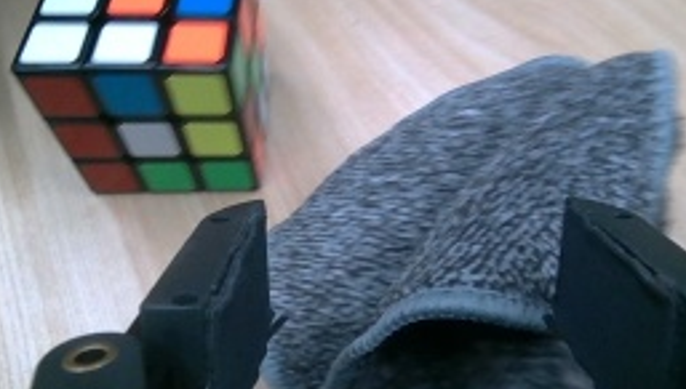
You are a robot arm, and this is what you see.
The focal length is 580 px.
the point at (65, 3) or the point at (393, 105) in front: the point at (65, 3)
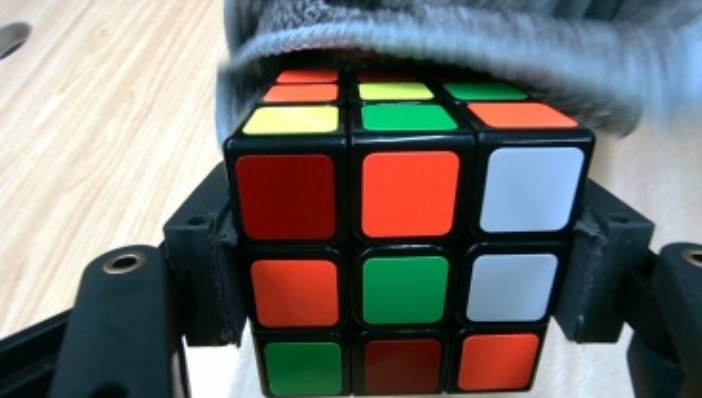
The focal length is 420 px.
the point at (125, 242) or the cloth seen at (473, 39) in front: the cloth seen at (473, 39)
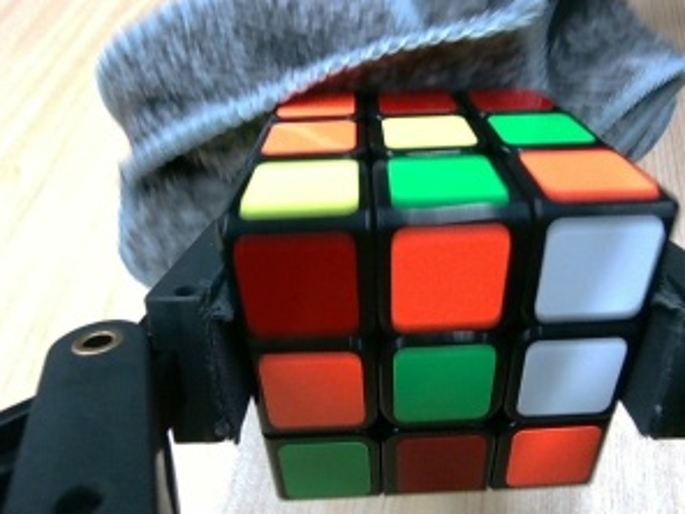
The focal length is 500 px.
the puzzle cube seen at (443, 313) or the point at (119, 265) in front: the puzzle cube seen at (443, 313)
